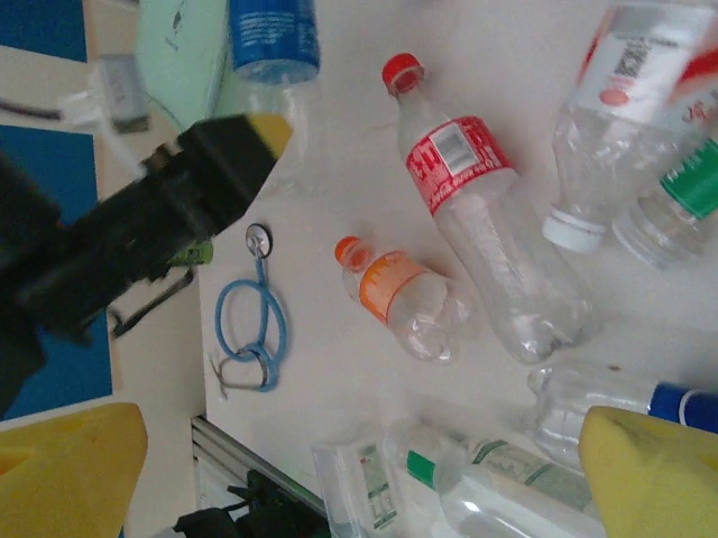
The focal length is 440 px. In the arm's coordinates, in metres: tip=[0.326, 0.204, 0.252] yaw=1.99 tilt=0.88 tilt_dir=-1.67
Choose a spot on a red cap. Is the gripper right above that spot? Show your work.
Red cap: pixel (402, 73)
Spot straight below the gripper: (657, 306)
Offset right in the image ≈ -0.160 m
Offset up in the image ≈ 0.162 m
Image right, in the arm's axes = (cos(yaw), sin(yaw)) = (cos(1.99), sin(1.99)) = (-0.407, 0.913)
Image up, in the arm's axes = (-sin(yaw), cos(yaw)) = (-0.913, -0.407)
Move = offset right * image right + offset up * image up = -0.160 * (-0.407, 0.913) + 0.162 * (-0.913, -0.407) = (-0.083, -0.212) m
Goal = tip + move = (0.326, 0.204) + (-0.083, -0.212) = (0.243, -0.008) m
Distance to move = sqrt((-0.083)^2 + (-0.212)^2) = 0.228 m
Lined up (within 0.02 m)? 0.228 >= 0.02, so no
